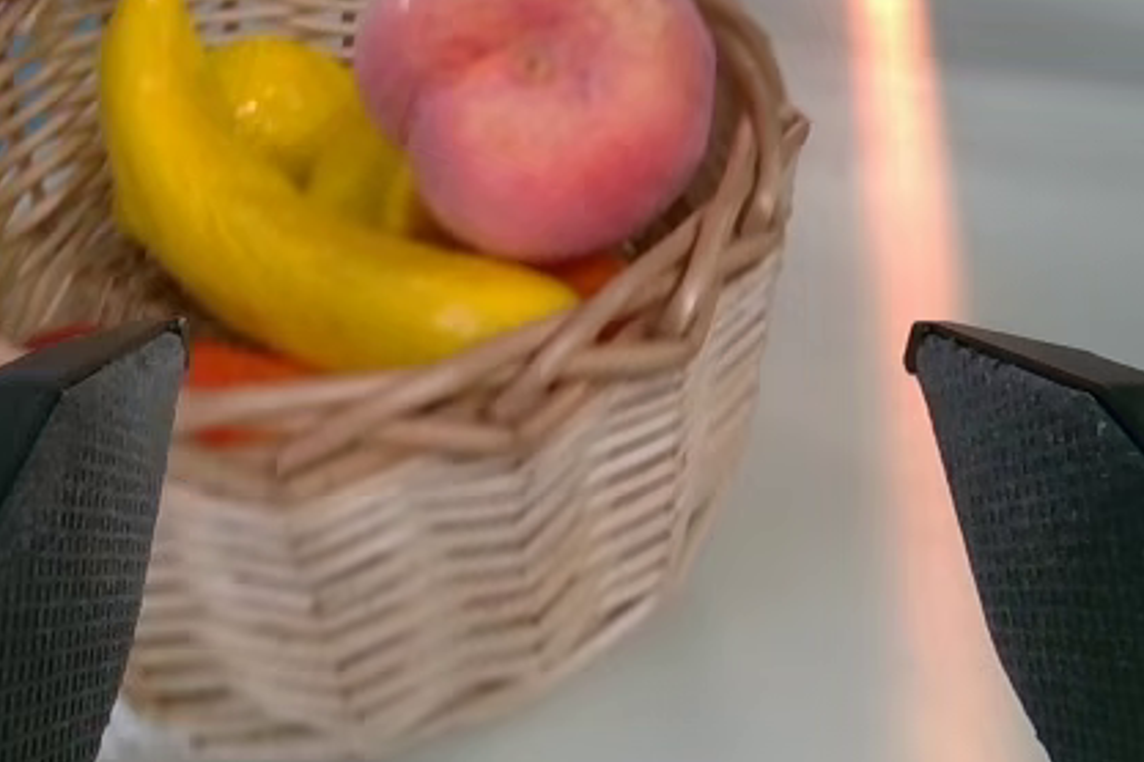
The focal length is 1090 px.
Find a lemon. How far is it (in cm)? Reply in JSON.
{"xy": [283, 91], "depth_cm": 28.7}
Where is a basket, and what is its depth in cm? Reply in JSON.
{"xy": [448, 530], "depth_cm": 17.7}
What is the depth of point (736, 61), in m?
0.222
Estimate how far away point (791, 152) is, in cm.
20.3
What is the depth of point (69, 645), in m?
0.074
